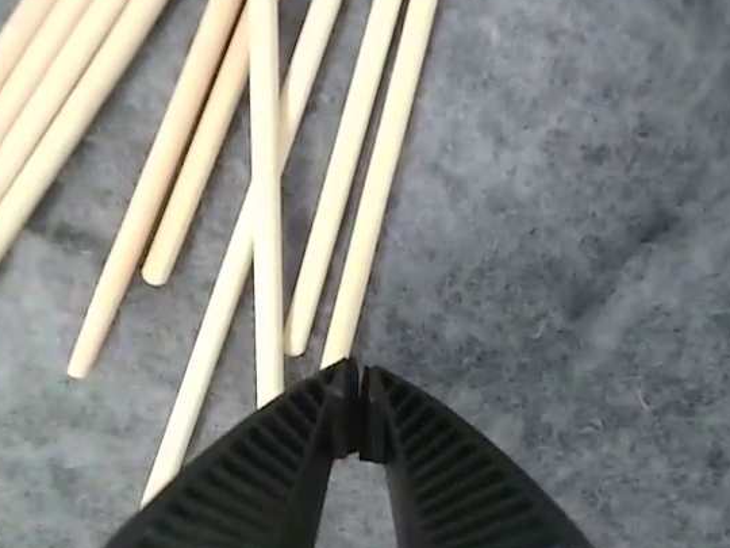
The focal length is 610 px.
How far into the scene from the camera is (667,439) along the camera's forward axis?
5.55 inches

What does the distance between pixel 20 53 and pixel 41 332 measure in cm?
6.0

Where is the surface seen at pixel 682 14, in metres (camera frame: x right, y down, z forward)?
(0.070, -0.057, 0.131)

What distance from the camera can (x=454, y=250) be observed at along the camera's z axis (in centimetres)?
13.8

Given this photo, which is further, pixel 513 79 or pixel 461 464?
pixel 513 79

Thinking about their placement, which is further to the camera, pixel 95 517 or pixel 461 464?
pixel 95 517

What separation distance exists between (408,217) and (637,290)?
2.19 inches

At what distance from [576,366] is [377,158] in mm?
66

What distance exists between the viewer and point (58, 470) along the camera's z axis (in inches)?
5.71

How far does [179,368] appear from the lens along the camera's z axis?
0.467 ft

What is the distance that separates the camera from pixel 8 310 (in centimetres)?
14.2

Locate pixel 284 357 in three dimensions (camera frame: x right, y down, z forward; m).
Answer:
(-0.018, 0.019, 0.142)

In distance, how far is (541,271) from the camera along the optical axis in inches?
5.45

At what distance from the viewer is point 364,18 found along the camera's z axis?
134 millimetres

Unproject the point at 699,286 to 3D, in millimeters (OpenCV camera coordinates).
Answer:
(78, 3, 137)

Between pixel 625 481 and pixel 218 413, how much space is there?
0.321 ft

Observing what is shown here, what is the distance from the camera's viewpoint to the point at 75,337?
142mm

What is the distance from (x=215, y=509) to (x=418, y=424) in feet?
0.123

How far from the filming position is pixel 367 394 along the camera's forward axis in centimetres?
12.0

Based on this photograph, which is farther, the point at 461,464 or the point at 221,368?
the point at 221,368

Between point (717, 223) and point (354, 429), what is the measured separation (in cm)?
9.4
